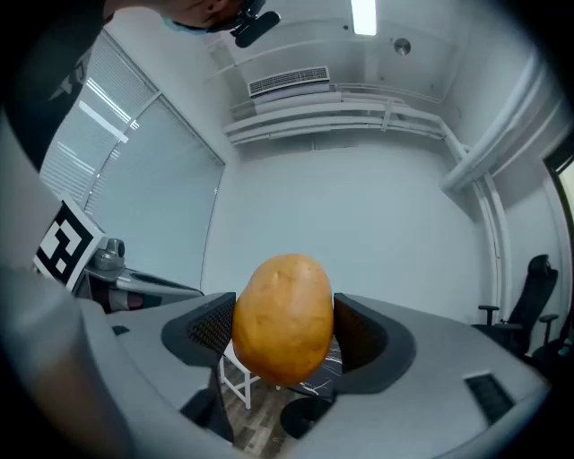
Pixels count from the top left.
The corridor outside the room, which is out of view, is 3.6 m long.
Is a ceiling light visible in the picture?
Yes, it is.
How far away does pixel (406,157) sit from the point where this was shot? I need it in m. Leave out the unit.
1.34
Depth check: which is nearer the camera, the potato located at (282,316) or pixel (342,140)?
potato located at (282,316)
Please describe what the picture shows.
A wide-angle view shows a gripper holding a rounded, yellow-orange object in a white-walled room, with part of a person at the upper left, a black-and-white marker at the left and a black chair at the right.
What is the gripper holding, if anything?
A rounded, yellow-orange object resembling a potato
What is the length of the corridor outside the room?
3.6 m
